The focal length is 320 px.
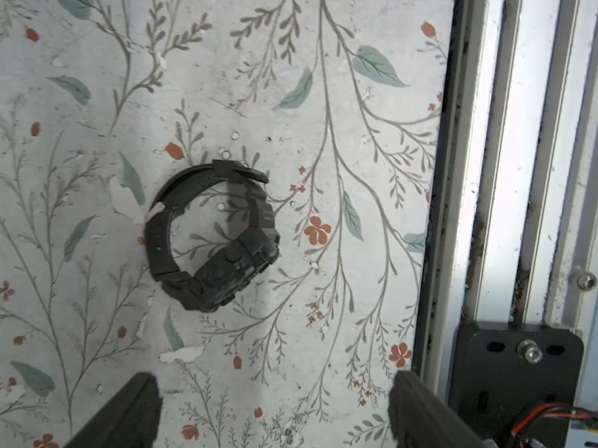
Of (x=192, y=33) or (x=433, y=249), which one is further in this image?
(x=433, y=249)

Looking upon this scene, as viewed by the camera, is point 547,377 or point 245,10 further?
point 547,377

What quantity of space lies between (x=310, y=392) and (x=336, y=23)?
0.212 metres

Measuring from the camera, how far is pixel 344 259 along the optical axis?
0.656 feet

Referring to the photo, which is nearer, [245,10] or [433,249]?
[245,10]

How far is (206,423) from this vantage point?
22.3 centimetres

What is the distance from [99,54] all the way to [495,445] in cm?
32.3

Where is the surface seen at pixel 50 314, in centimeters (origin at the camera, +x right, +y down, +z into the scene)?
(-16.2, 5.5, 20.6)

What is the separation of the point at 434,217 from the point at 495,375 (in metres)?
0.106

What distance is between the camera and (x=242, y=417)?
223 mm

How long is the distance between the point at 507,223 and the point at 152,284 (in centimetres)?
21.7

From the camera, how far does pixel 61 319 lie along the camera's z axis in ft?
0.679

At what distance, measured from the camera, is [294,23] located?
0.562 feet

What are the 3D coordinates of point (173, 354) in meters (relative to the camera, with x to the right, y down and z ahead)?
(-0.083, 0.080, 0.213)

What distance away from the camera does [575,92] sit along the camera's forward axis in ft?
0.592

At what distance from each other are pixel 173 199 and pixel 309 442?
0.579ft

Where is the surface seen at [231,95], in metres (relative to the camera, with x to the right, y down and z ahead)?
(-0.039, -0.069, 0.179)

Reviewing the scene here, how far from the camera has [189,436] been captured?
0.225 m

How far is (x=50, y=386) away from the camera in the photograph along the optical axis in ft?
0.712

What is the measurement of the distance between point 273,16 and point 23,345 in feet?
0.826

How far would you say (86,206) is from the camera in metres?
0.191
